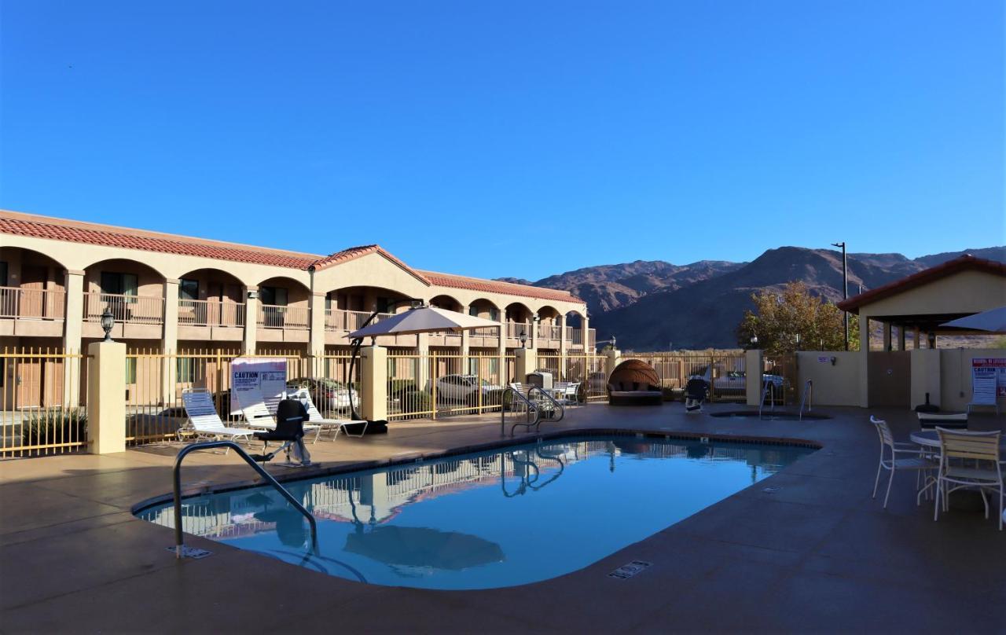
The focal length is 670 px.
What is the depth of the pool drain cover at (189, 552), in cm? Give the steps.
Edge pixels: (166, 549), (211, 552)
Actual size ≈ 36.9 cm
Apparent size = √((211 - 166)² + (552 - 549)²) = 45 px
Depth = focal length · actual size / apparent size = 670 · 36.9 / 45 = 549.4 cm
